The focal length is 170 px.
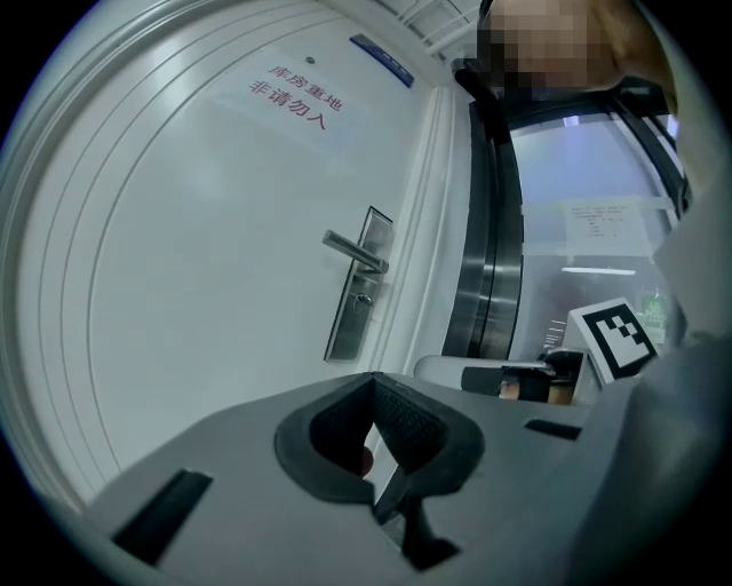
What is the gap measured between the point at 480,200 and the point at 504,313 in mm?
447

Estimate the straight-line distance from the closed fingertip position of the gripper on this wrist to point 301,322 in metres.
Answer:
0.22

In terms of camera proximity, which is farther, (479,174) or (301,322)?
(479,174)

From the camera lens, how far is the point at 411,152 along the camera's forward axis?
1.389 feet

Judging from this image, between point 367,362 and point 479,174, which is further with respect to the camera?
point 479,174

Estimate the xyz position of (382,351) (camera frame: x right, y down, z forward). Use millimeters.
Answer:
(31, 131, 357)

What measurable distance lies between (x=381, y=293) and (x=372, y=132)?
1.342 feet

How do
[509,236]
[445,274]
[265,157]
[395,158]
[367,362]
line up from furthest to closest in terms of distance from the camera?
[509,236]
[445,274]
[395,158]
[367,362]
[265,157]

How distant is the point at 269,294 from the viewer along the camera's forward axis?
255 mm

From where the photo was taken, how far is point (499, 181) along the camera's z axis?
2.001 ft

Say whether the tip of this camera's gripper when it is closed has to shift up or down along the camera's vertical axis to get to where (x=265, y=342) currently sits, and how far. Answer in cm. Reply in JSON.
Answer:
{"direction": "down", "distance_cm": 3.2}

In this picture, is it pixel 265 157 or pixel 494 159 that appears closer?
pixel 265 157

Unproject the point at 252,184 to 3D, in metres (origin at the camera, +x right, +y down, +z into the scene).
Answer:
(-0.188, -0.172, 0.223)

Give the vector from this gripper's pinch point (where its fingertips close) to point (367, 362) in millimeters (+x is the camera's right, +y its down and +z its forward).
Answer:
(-9, 97, 239)

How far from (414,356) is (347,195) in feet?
1.31

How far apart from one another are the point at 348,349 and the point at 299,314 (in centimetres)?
12.6

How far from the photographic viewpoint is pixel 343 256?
32.9 centimetres

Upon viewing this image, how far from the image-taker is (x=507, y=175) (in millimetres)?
589

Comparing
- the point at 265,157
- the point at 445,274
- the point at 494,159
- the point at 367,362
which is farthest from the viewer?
the point at 494,159

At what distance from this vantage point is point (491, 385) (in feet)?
0.29

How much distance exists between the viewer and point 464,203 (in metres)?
0.57

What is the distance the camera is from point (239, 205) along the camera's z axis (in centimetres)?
21.7

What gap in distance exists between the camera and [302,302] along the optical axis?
0.29m

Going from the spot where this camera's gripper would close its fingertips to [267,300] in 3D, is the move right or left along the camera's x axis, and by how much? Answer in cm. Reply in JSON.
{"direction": "left", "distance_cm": 17.0}

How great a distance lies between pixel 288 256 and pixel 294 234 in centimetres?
4.1

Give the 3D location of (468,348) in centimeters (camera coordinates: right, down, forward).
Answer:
(31.6, 18.2, 48.6)

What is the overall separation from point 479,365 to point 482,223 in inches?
25.81
